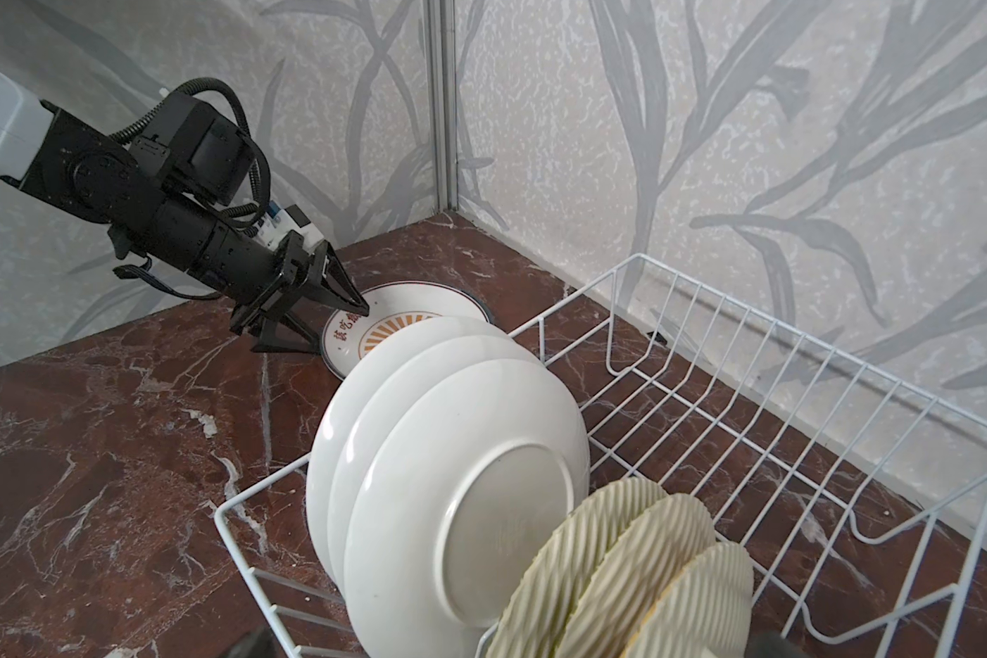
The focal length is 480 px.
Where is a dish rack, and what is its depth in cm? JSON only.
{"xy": [725, 405], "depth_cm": 52.6}
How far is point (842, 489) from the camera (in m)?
0.455
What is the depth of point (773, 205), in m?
0.480
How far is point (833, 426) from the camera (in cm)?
51.2
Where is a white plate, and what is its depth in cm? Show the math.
Location: (401, 302)
Edge pixels: (322, 347), (461, 291)
Span in pixels = √((461 - 322)² + (347 - 291)²) = 150 px
Real span ≈ 18.1 cm
Distance from the camera = focal length × real span / span in pixels = 480 × 18.1 / 150 = 57.9 cm
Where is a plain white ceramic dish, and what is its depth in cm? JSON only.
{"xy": [476, 478], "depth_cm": 26.8}
